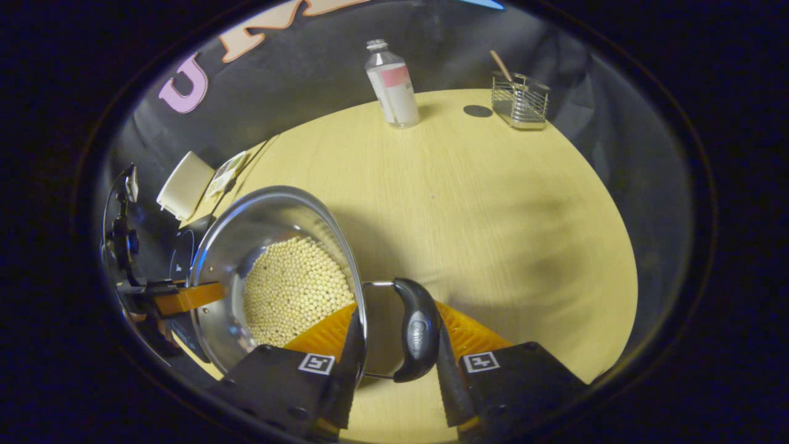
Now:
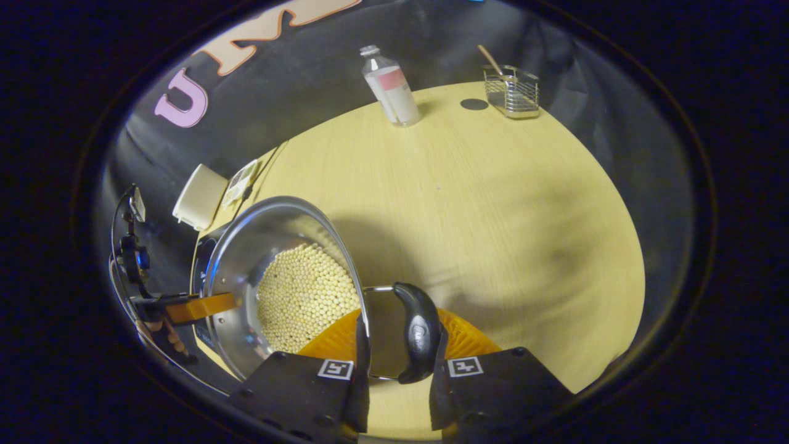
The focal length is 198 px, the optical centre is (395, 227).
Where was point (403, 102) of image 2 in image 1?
[404, 101]
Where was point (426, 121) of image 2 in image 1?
[425, 124]
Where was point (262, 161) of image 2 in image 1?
[251, 153]
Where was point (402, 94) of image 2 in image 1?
[404, 92]
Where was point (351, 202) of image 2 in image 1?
[335, 204]
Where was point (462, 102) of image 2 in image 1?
[465, 108]
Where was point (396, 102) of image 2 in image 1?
[397, 100]
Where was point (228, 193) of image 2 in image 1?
[213, 184]
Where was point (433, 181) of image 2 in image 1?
[428, 188]
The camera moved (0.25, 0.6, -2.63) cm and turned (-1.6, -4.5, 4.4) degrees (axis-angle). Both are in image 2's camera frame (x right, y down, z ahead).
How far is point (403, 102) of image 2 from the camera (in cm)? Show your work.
Match in image 1: (404, 101)
Lens distortion: too large to triangulate
Depth: about 27.4 cm
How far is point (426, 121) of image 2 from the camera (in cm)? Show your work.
Match in image 1: (425, 124)
Lens distortion: too large to triangulate
Depth: about 31.7 cm
